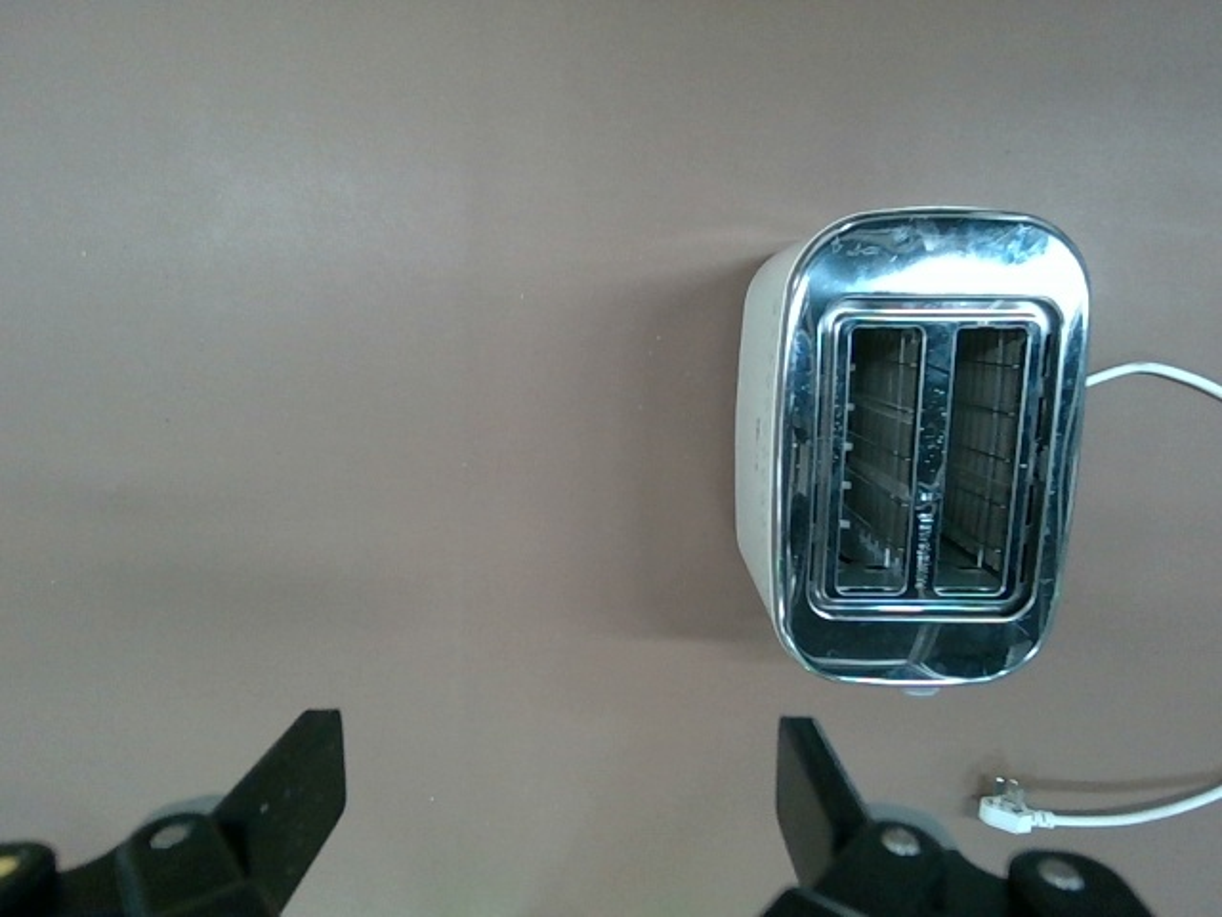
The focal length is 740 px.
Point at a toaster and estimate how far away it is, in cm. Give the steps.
Pixel: (913, 354)
Opposite edges: (891, 683), (923, 209)
Span in the image = √((923 − 891)² + (683 − 209)²) = 475 px
Actual span ≈ 24.5 cm
Depth = focal length × actual span ÷ span in the image = 740 × 24.5 ÷ 475 = 38.2 cm
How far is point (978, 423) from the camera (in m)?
0.414
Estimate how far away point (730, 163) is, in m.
0.529
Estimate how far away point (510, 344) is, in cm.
55.3
